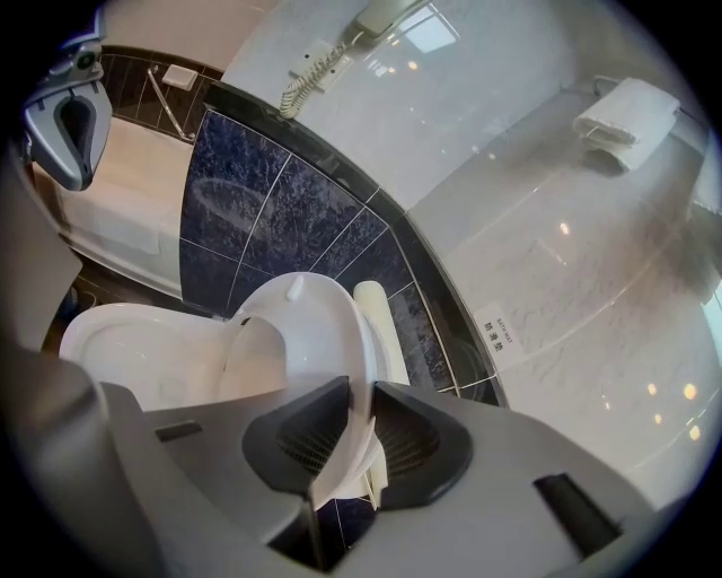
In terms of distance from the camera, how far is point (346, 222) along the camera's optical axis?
484 millimetres

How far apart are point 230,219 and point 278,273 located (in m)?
0.256

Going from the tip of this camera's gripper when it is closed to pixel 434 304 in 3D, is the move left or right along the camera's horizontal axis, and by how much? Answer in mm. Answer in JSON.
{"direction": "right", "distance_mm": 151}

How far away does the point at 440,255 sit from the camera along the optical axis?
347 millimetres

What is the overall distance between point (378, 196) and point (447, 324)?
367 millimetres

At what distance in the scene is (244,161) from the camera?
0.958 feet

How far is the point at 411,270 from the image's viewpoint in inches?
15.58

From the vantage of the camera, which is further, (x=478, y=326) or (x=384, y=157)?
(x=384, y=157)

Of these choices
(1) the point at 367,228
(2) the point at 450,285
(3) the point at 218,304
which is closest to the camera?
(2) the point at 450,285

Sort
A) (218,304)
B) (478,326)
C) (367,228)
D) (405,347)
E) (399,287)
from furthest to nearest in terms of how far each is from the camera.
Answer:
(218,304), (367,228), (399,287), (405,347), (478,326)

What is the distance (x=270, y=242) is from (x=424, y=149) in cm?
51.1

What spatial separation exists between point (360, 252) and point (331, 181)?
26.0 cm

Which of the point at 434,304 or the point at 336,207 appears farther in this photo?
the point at 336,207

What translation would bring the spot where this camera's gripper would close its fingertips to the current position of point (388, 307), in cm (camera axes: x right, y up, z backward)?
(6.6, 2.3, -26.8)

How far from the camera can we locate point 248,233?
44.6 cm

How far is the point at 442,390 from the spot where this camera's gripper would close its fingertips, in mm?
238

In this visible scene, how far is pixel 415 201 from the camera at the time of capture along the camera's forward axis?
0.451 meters

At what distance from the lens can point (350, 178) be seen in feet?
1.244

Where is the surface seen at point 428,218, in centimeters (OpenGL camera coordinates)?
(17.1, 19.6, -40.4)

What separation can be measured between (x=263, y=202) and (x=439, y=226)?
1.497ft

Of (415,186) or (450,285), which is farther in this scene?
(415,186)

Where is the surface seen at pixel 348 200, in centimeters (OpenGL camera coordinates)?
(-3.8, 25.5, -42.7)

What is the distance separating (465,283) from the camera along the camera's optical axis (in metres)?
0.288

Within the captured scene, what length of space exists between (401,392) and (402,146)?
48.1 cm

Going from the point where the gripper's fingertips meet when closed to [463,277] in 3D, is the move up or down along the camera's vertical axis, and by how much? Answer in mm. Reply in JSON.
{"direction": "up", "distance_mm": 85}

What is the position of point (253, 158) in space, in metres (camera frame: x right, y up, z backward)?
(-0.252, 0.314, -0.293)

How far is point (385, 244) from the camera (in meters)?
0.504
